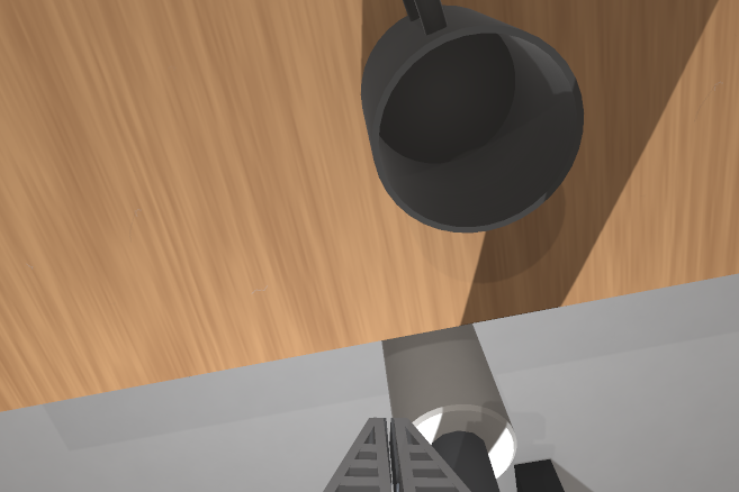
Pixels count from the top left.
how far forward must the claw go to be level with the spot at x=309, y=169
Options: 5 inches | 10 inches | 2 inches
10 inches
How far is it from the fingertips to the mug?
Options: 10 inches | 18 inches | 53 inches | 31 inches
10 inches
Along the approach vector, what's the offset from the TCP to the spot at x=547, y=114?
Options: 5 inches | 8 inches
8 inches
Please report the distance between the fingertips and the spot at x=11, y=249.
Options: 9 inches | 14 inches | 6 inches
14 inches
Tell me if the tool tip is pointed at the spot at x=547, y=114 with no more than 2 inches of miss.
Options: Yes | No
No
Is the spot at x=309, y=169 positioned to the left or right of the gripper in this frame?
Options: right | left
left
